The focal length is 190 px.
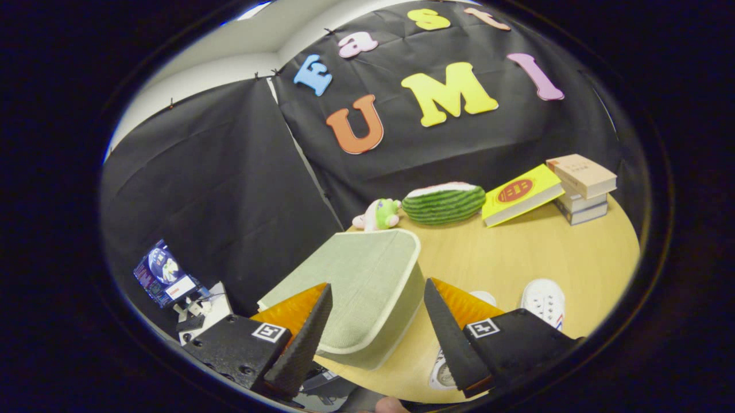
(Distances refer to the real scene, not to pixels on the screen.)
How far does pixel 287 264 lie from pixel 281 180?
22.35 inches

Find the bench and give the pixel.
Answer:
[550, 251]

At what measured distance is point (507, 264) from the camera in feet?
1.055

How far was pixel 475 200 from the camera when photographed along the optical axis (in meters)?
0.524

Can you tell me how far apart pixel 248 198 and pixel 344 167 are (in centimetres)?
57.7

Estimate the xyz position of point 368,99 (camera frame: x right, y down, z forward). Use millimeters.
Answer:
(-21, -594, 732)

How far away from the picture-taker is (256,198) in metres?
0.872

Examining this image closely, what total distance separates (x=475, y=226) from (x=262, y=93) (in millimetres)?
1454

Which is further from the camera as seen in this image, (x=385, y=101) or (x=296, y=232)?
(x=296, y=232)

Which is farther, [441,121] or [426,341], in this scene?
[441,121]

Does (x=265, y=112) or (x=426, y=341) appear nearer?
(x=426, y=341)

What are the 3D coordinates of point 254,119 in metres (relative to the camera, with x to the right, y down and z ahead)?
(-0.719, -0.619, 0.813)

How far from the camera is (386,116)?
0.746 m

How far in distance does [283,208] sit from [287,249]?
10.90 inches

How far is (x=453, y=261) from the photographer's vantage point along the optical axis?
0.430 meters

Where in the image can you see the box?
[362, 286]

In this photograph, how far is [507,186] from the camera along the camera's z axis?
20.13 inches

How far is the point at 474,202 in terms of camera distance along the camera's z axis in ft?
1.722

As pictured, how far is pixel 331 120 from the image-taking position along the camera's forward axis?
874 millimetres
